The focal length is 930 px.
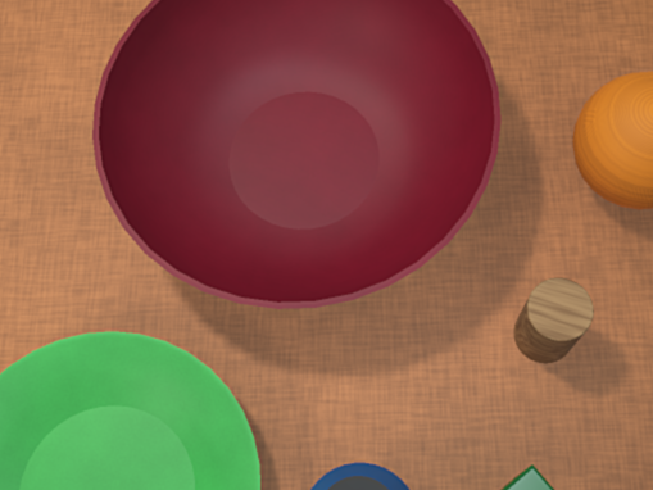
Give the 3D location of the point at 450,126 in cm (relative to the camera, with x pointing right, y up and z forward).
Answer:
(6.4, 6.1, 47.4)

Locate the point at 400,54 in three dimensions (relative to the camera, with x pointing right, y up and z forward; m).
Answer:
(0.040, 0.101, 0.493)

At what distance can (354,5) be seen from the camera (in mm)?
495

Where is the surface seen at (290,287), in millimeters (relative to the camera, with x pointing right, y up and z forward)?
(-17, -21, 448)

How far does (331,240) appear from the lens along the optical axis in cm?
47.6

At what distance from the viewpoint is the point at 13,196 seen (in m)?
0.501

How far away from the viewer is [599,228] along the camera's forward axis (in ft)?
1.562

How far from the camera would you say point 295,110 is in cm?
50.4

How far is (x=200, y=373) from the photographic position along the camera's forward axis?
442 millimetres

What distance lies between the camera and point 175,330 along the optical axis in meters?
0.471

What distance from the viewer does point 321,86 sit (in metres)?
0.508

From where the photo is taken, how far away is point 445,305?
46.7cm
